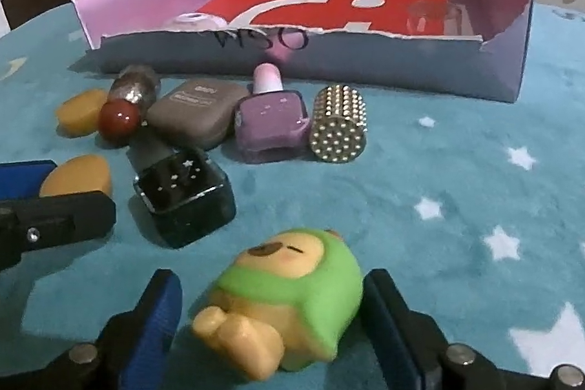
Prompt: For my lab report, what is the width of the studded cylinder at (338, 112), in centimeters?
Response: 2.4 cm or so.

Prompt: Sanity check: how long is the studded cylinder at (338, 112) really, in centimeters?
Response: 3.8 cm.

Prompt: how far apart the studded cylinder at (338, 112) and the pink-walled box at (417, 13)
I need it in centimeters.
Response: Roughly 21.3 cm in a straight line.

